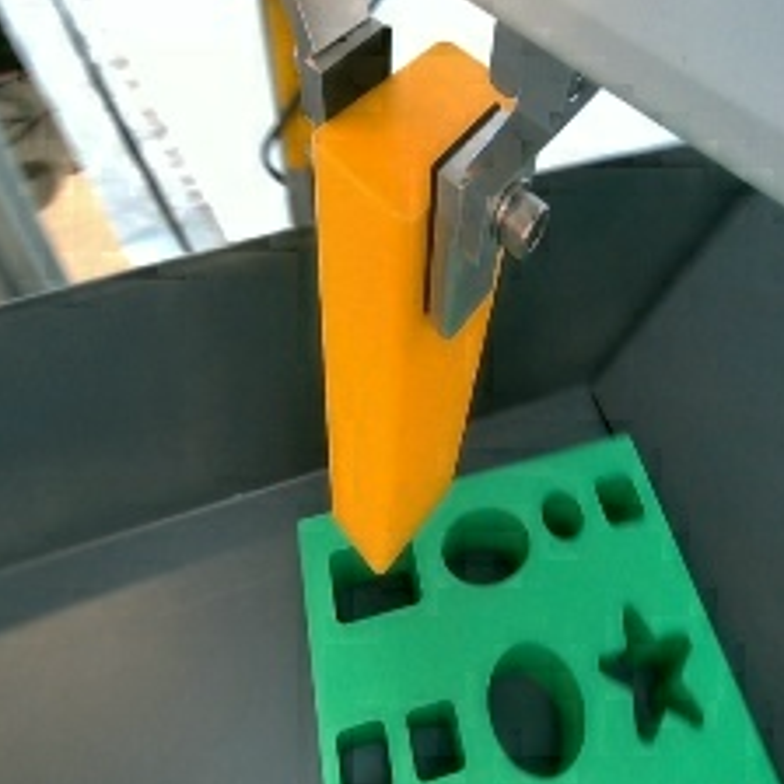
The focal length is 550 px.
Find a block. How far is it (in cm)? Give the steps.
Pixel: (547, 642)
Edges: (311, 663), (708, 623)
Span in pixels = sqrt((708 - 311)**2 + (663 - 623)**2) = 399 px
Actual span ~ 23.1 cm
Distance from the camera = focal length * actual span / span in pixels = 550 * 23.1 / 399 = 31.8 cm
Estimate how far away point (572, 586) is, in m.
0.327
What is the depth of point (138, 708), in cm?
34.5
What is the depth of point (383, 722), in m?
0.295
